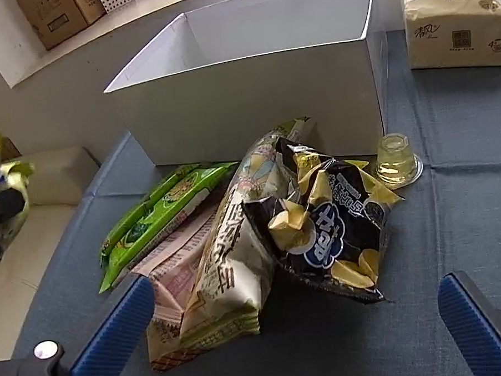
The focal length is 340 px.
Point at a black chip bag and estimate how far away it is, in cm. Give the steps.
Position in the image: (322, 233)
Edge pixels: (304, 283), (341, 159)
Size in the image = √((341 - 304)² + (283 - 159)²) = 129 px
Real size ≈ 7.9 cm
Distance = focal length · real size / size in the image = 340 · 7.9 / 129 = 20.8 cm
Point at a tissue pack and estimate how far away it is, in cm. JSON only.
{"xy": [458, 23], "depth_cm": 33.0}
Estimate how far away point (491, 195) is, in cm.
25.2
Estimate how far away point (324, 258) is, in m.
0.192
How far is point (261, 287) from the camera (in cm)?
17.5
